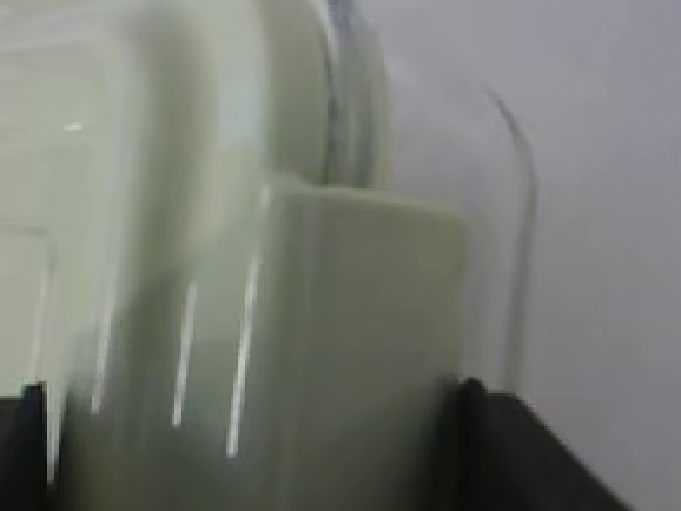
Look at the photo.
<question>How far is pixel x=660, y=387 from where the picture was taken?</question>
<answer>0.147m</answer>
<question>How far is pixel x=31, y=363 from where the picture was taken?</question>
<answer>0.135m</answer>
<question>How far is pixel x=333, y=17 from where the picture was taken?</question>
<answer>0.116m</answer>
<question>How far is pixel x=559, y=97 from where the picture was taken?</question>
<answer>0.161m</answer>
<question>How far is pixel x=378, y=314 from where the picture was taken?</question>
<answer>0.110m</answer>
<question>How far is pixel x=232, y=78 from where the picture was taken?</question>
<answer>0.113m</answer>
